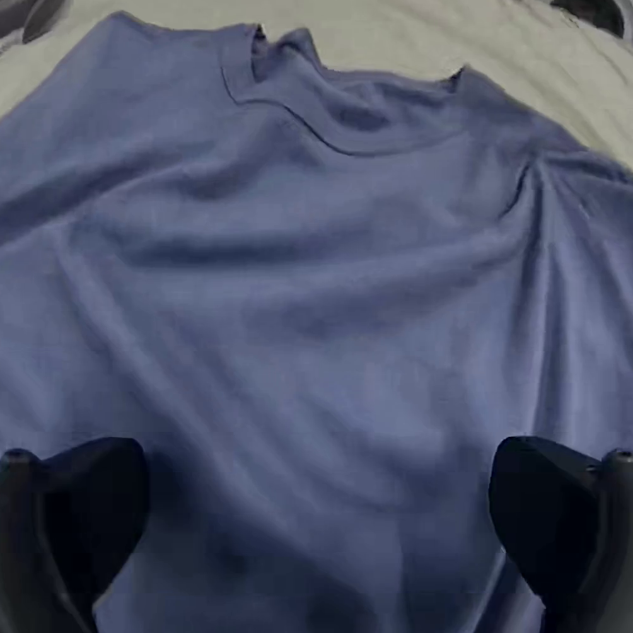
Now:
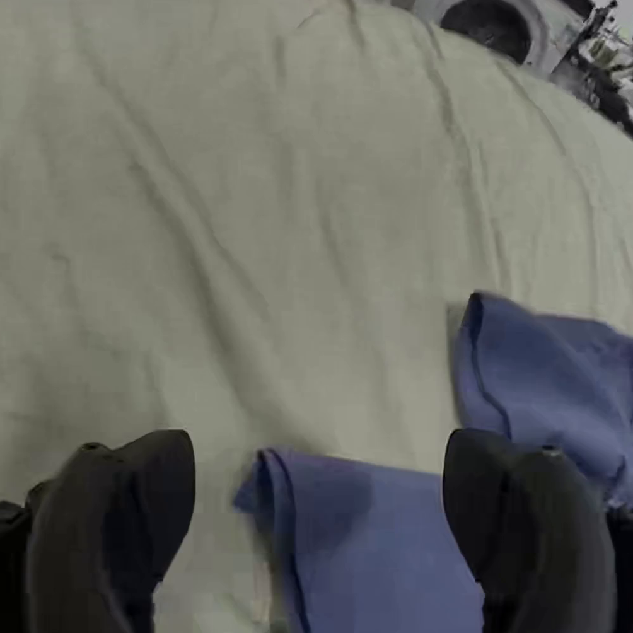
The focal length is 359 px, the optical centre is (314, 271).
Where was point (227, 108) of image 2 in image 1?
[544, 64]
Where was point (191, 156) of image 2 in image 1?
[555, 86]
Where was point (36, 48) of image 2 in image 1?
out of view
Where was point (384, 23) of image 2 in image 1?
[552, 17]
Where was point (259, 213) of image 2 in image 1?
[605, 122]
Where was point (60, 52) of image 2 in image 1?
[398, 5]
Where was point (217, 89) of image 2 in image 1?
[528, 51]
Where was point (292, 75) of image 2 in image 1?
[551, 50]
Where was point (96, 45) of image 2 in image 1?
[420, 7]
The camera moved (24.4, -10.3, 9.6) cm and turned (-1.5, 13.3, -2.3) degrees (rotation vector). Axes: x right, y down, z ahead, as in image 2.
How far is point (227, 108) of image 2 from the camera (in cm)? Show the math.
Same point in image 1: (544, 64)
Lens distortion: too large to triangulate
Depth by eye ≈ 23.8 cm
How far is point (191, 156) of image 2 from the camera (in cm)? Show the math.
Same point in image 1: (555, 86)
Lens distortion: too large to triangulate
Depth by eye ≈ 20.5 cm
